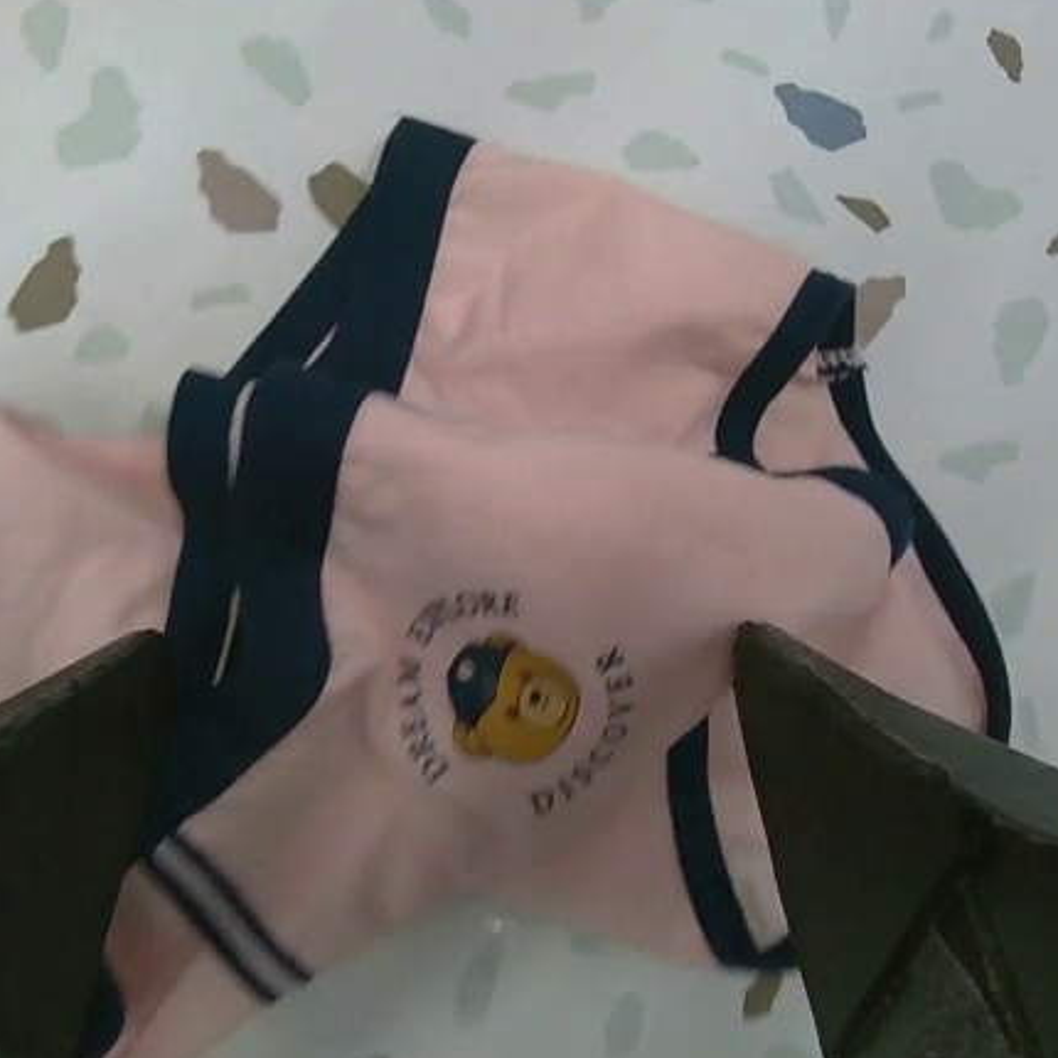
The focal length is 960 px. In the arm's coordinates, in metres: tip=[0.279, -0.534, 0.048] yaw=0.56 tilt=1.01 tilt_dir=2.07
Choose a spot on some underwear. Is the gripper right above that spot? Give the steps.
Underwear: at (522, 321)
Spot straight below the gripper: (454, 646)
Offset right in the picture ≈ 0.015 m
Offset up in the picture ≈ 0.064 m
Picture right, in the arm's axes = (cos(yaw), sin(yaw)) = (cos(0.56), sin(0.56)) = (0.847, 0.531)
Picture up, in the arm's axes = (-sin(yaw), cos(yaw)) = (-0.531, 0.847)
Move = offset right × picture right + offset up × picture up = 0.015 × (0.847, 0.531) + 0.064 × (-0.531, 0.847) = (-0.021, 0.062) m
New position = tip + move = (0.279, -0.534) + (-0.021, 0.062) = (0.258, -0.472) m
Distance to move = √((-0.021)² + 0.062²) = 0.065 m
Lined up (within 0.02 m)? 0.065 ≥ 0.02, so no
